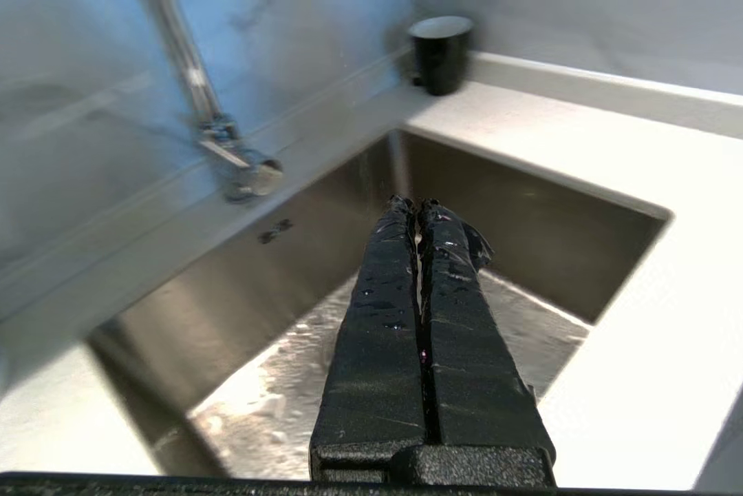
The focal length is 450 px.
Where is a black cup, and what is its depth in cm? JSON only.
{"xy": [440, 51], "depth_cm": 66.0}
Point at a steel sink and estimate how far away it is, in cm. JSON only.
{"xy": [348, 226], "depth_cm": 69.5}
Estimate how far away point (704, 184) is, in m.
0.478
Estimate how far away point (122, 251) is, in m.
0.553
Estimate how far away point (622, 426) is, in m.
0.316
